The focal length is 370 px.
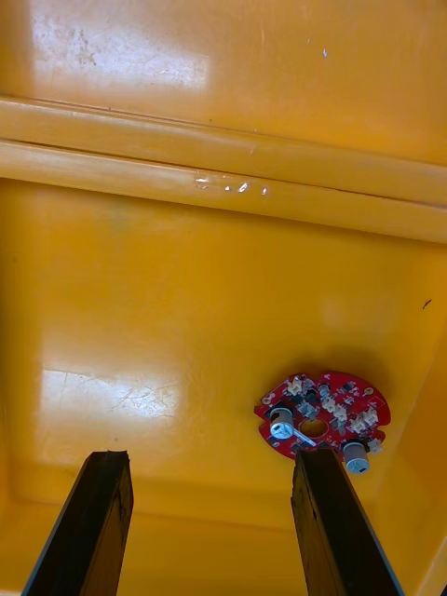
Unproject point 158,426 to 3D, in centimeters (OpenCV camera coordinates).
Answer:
(-4.2, 10.3, 27.3)

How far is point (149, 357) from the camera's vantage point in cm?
25.3

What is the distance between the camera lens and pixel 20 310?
242mm

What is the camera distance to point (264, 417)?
261 millimetres

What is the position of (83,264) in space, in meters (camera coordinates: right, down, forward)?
(-0.083, -0.015, 0.231)

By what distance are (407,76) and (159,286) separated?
0.602ft

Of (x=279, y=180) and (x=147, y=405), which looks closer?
(x=279, y=180)

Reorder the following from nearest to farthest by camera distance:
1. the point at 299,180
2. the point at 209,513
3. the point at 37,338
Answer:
the point at 299,180 → the point at 37,338 → the point at 209,513

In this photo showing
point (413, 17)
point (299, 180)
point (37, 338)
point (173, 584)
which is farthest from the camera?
point (173, 584)

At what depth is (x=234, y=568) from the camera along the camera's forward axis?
28.2cm

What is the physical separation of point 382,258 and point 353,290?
0.026 m

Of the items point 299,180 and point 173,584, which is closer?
point 299,180

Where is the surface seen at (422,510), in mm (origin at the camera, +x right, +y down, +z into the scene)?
(141, 151, 246)

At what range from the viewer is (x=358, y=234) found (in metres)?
0.223

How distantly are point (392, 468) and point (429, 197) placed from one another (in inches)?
8.82

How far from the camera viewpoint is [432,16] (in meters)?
0.185

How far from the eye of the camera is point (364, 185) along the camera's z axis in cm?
15.1

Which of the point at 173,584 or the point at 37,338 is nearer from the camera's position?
the point at 37,338

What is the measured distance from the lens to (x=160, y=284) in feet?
0.772

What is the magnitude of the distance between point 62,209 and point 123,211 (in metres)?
0.037

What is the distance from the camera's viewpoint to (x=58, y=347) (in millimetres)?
252

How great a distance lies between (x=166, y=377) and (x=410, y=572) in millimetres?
216

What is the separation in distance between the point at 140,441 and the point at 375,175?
0.241 meters
